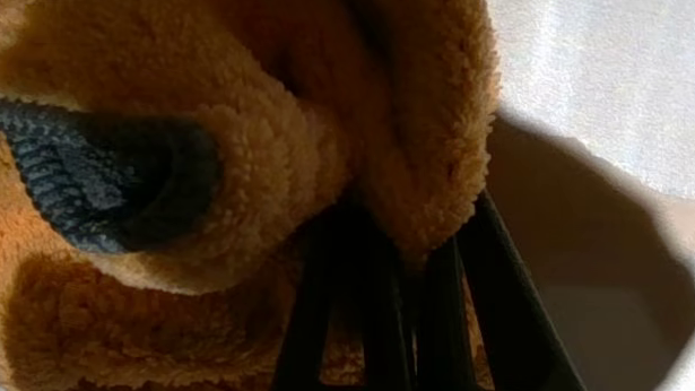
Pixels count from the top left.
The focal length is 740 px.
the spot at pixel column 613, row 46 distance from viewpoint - 146 millimetres
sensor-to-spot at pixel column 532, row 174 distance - 151 millimetres
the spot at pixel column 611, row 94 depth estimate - 147 millimetres
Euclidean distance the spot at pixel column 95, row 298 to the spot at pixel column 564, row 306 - 95 millimetres
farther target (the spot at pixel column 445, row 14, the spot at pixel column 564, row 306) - The spot at pixel column 564, row 306
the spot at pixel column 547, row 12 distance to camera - 145 millimetres
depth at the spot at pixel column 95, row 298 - 114 millimetres
